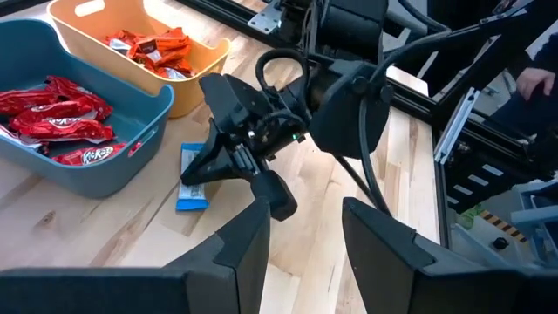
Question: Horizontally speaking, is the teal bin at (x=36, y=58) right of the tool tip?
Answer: nope

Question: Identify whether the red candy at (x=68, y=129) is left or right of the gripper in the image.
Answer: left

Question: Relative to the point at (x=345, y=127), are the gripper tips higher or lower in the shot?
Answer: lower

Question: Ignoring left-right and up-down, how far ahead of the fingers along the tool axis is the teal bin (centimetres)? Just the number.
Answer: 25.9

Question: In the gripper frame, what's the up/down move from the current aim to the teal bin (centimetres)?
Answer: up 5.6

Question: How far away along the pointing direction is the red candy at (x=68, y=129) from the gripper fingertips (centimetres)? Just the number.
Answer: 20.6

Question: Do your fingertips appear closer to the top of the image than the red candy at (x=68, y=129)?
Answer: nope

